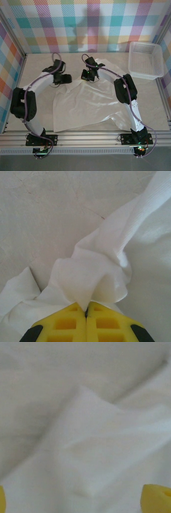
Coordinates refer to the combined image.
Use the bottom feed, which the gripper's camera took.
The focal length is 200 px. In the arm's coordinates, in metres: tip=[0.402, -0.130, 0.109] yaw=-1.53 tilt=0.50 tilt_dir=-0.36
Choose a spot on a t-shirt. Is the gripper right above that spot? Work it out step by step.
T-shirt: at (104, 450)
Where the gripper would land: (51, 460)
Offset right in the picture ~ 0.050 m
Offset up in the picture ~ 0.007 m
Picture right, in the arm's axes = (cos(yaw), sin(yaw)) = (cos(-1.53), sin(-1.53)) = (0.041, -0.999)
Picture up, in the arm's axes = (-sin(yaw), cos(yaw)) = (0.999, 0.041)
Move = offset right * picture right + offset up * picture up = 0.050 * (0.041, -0.999) + 0.007 * (0.999, 0.041) = (0.009, -0.050) m
New position = tip + move = (0.402, -0.130) + (0.009, -0.050) = (0.411, -0.180) m
Length of the move = sqrt(0.009**2 + (-0.050)**2) = 0.051 m
Lined up (within 0.02 m)? 0.051 >= 0.02, so no
